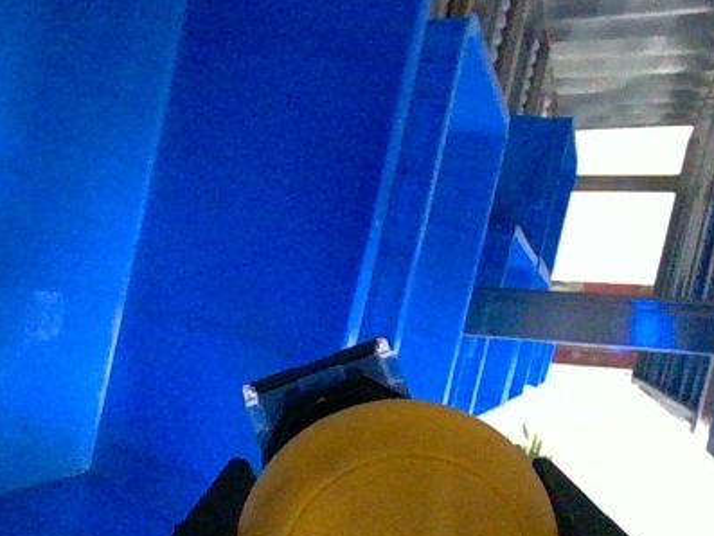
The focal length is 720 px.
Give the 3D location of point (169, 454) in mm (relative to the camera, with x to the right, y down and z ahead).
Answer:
(-123, 122, 456)

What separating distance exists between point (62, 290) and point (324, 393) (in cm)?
35.3

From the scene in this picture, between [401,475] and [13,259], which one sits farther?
[13,259]

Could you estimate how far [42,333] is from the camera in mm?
410

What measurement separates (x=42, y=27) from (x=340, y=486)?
380mm

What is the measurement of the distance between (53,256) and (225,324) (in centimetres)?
11.3

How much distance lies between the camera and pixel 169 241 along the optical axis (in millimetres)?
478

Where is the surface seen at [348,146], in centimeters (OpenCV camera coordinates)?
(-0.6, -7.4, 45.3)

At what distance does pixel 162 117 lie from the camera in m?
0.493

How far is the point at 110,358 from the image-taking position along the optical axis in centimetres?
47.4

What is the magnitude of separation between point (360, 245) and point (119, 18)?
7.98 inches

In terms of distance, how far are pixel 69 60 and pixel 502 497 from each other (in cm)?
39.8

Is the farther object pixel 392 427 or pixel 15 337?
pixel 15 337

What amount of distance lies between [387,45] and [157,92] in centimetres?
15.8

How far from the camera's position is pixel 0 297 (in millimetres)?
377

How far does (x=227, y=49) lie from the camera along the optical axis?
487mm

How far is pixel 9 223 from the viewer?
0.377 m

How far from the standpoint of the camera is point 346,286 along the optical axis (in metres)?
0.439

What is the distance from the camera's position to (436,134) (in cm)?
60.2

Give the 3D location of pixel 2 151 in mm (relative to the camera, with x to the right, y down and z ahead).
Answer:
(-183, -60, 366)

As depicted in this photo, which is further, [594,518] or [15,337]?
[15,337]
